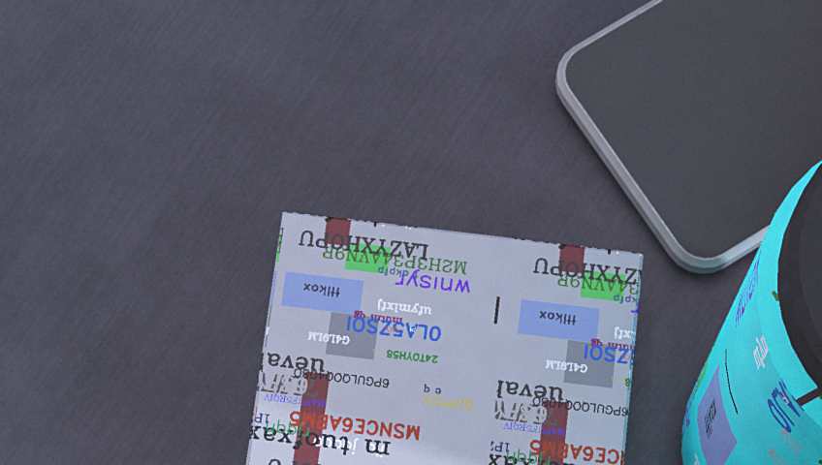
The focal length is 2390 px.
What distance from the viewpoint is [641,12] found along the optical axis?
0.614 meters

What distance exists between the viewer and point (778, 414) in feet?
1.539

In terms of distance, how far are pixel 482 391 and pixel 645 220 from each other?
0.071 metres

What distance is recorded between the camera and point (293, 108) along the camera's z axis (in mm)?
613

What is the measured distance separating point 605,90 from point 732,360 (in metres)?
0.130

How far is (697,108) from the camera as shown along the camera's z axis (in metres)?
0.606

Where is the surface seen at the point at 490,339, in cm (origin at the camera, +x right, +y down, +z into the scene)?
(1.9, 2.5, 56.7)

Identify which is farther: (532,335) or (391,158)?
(391,158)

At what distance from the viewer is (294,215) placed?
0.576 meters

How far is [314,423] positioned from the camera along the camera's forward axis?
0.560 metres

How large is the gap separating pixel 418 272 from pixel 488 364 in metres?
0.028

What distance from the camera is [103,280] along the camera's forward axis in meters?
0.598

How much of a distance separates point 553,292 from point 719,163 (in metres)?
0.062

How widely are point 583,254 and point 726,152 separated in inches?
2.12

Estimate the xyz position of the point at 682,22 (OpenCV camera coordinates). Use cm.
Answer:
(7.0, -5.4, 61.3)

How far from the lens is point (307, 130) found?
0.612 m

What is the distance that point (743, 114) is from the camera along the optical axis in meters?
0.605

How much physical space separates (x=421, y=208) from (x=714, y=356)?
4.22 inches

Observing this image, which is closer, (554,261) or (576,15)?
(554,261)

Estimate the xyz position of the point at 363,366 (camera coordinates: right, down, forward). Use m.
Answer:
(-0.011, 0.032, 0.564)
